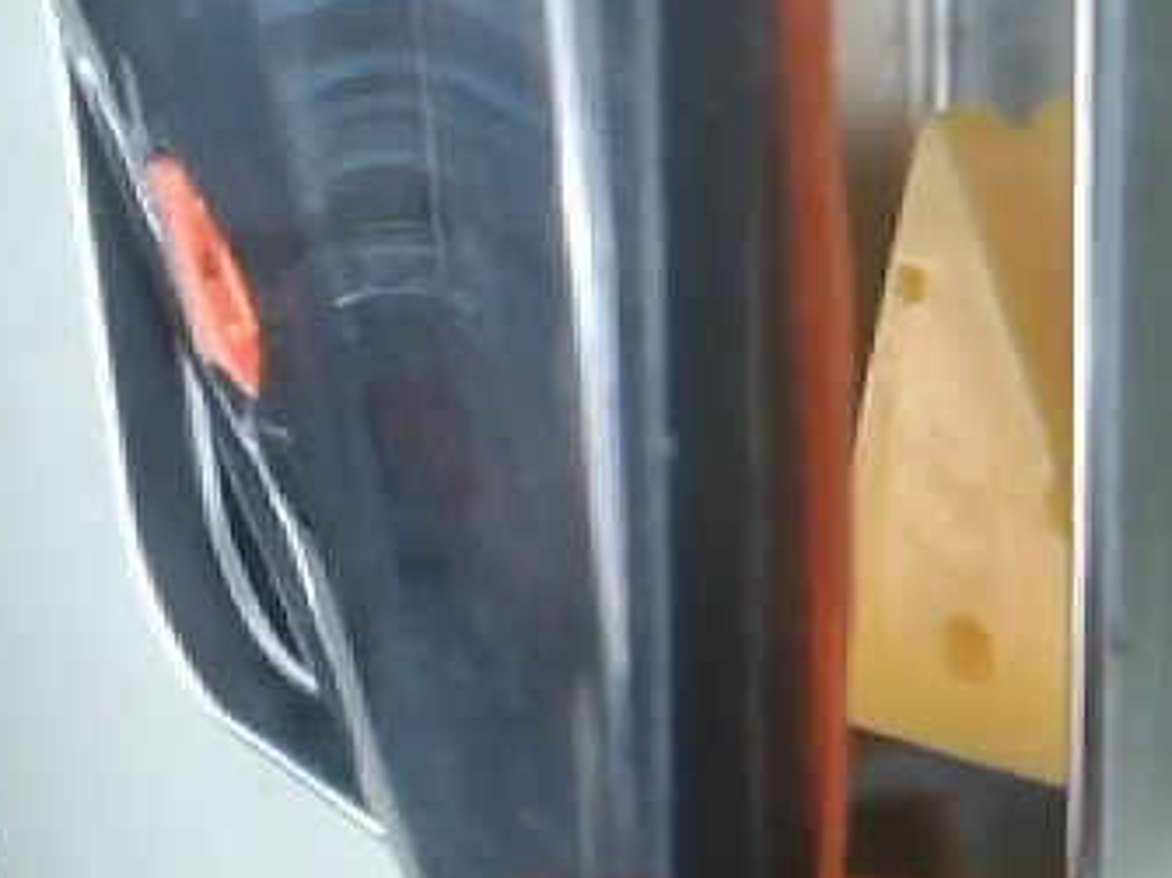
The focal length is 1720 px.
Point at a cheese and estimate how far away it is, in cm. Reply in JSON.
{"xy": [963, 484], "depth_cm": 17.4}
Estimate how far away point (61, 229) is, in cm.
46.6
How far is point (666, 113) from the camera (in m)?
0.076
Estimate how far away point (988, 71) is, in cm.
19.4
